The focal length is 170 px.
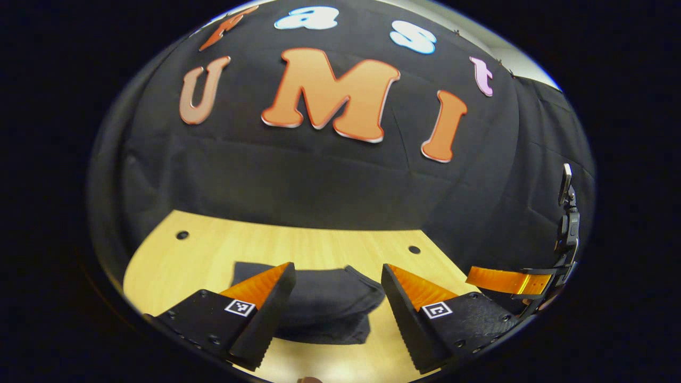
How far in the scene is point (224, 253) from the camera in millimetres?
392

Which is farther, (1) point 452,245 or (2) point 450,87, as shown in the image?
(1) point 452,245

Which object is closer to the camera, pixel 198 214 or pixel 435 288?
pixel 435 288

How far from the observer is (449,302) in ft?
0.212

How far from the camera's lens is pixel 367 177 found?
50.7cm

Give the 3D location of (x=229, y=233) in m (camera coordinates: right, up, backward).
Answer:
(-0.375, -0.148, -0.476)

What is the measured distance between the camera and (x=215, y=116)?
371 mm

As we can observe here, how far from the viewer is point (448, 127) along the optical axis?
0.455 m

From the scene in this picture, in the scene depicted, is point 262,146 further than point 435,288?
Yes

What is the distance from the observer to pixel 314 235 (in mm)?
559

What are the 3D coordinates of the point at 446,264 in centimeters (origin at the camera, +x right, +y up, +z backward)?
(40.3, -29.9, -50.5)

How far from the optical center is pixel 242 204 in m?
0.500

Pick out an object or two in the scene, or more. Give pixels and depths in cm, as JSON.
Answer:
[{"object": "black cloth wall", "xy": [319, 181], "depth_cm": 48.9}, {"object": "wooden table", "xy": [330, 247], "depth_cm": 51.5}]

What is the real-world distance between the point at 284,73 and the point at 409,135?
0.427 metres

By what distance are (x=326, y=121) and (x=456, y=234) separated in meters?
0.847

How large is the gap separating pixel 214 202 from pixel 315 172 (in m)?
0.391

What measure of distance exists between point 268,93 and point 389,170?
1.474 feet

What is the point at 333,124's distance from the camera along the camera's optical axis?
41.6cm
